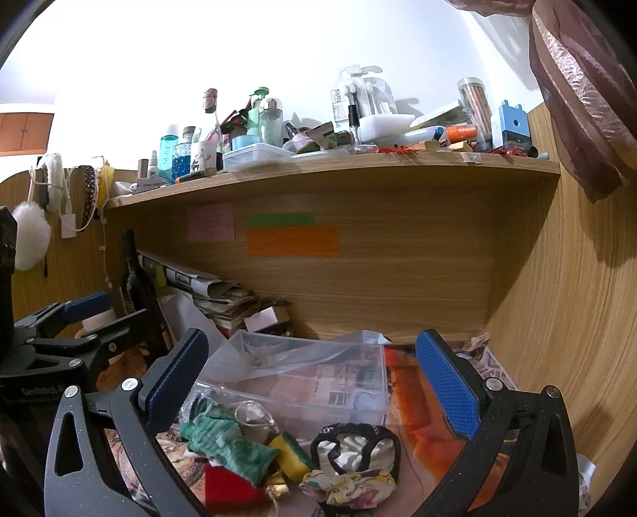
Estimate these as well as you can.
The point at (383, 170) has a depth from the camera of 25 cm.
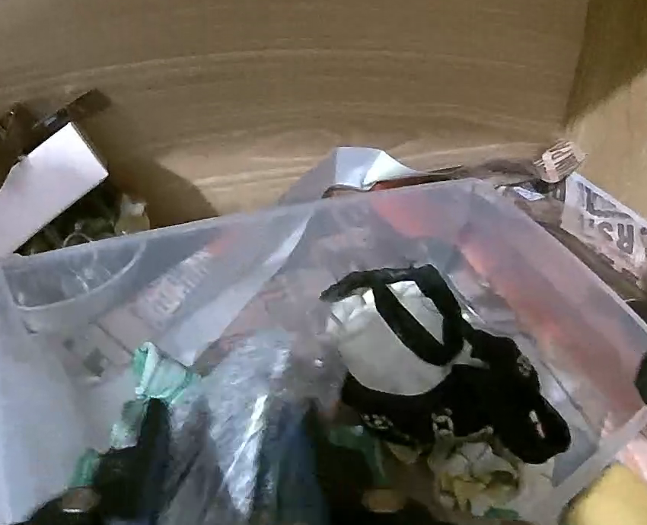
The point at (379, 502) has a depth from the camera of 8 cm.
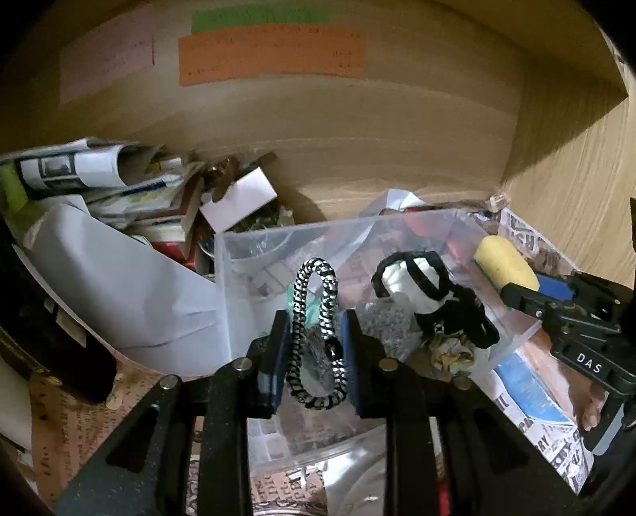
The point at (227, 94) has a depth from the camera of 21 cm.
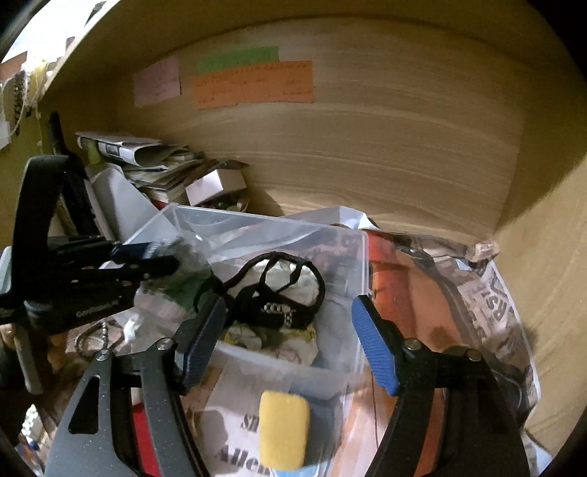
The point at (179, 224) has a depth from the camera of 30 cm.
